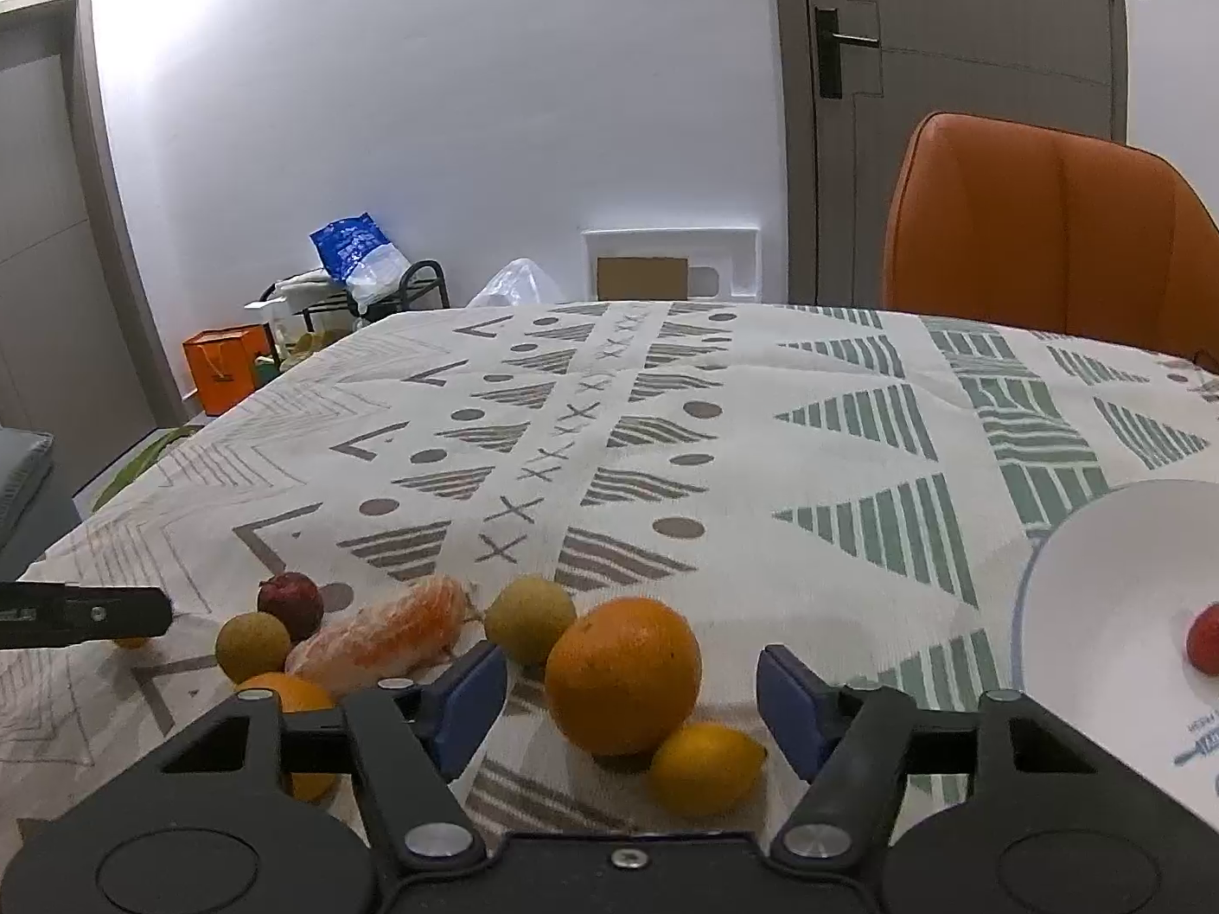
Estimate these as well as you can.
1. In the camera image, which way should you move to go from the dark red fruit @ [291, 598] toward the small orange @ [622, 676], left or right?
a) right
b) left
a
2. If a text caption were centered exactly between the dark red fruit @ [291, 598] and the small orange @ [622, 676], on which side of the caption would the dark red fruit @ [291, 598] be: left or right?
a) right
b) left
b
